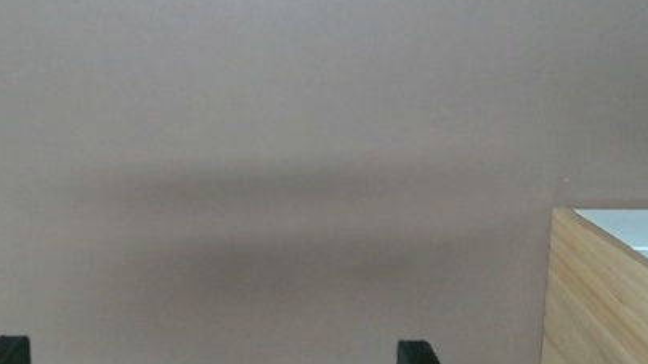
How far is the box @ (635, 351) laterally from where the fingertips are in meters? 0.272 m right
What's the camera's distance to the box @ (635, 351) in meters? 0.424 m
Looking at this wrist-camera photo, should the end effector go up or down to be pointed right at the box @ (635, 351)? down
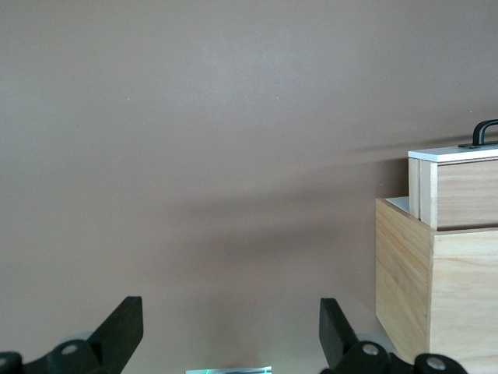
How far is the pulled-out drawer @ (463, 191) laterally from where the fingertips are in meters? 0.326 m right
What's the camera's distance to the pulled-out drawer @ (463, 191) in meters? 0.446 m
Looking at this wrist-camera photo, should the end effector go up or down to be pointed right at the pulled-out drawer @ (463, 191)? up
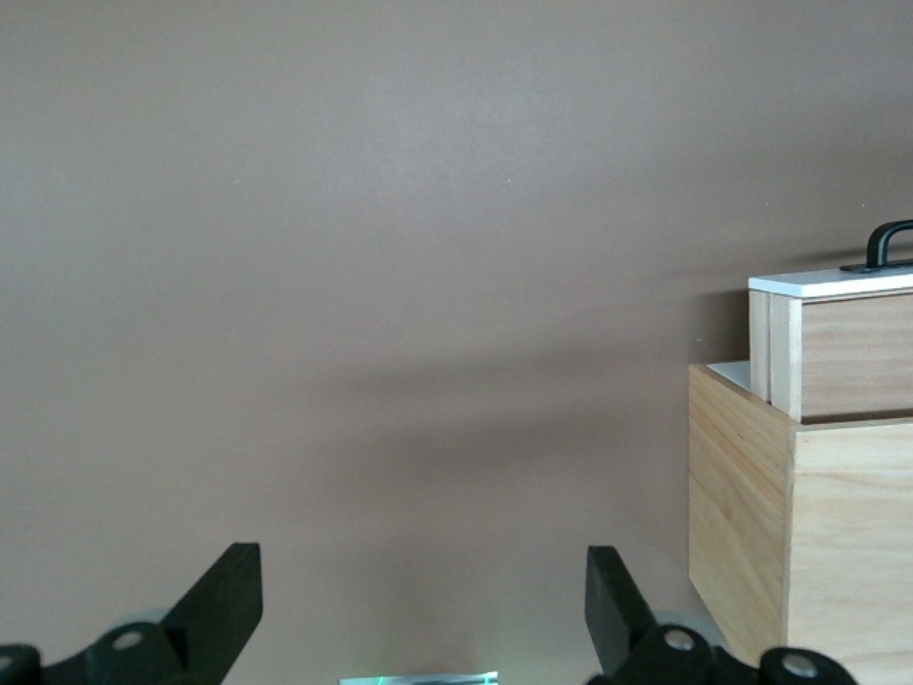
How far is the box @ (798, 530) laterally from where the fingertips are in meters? 0.253 m right
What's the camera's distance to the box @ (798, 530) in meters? 0.394 m
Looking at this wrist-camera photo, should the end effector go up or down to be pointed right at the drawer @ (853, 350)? up
